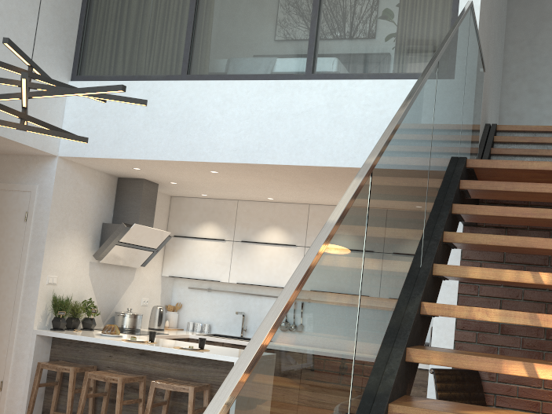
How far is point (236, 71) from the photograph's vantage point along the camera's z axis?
233 inches

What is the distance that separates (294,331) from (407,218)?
1249mm

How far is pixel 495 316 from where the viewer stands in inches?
104

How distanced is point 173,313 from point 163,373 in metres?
2.33

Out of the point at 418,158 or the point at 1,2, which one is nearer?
the point at 418,158

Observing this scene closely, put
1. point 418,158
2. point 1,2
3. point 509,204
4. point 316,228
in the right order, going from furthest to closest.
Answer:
point 316,228, point 1,2, point 509,204, point 418,158

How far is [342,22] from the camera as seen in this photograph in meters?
5.64

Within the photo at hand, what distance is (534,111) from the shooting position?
8.92 m

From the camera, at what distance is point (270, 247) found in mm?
7737

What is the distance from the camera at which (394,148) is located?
2.32 meters

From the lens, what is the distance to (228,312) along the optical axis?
26.7 feet

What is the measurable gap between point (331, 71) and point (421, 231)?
293 cm

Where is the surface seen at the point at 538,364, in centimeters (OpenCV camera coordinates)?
(90, 54, 234)

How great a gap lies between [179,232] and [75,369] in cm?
264

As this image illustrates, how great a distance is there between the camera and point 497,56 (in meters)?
7.13

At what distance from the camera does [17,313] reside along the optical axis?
20.4 feet

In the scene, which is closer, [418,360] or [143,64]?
[418,360]

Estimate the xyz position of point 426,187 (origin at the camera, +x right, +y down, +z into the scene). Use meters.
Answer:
(0.65, -0.09, 3.00)

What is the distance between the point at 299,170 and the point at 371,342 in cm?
367

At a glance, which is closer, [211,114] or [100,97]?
[100,97]

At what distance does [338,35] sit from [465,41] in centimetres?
179

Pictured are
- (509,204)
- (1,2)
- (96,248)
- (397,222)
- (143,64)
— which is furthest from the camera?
(96,248)

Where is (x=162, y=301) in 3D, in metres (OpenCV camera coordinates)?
(-1.33, 1.11, 8.22)
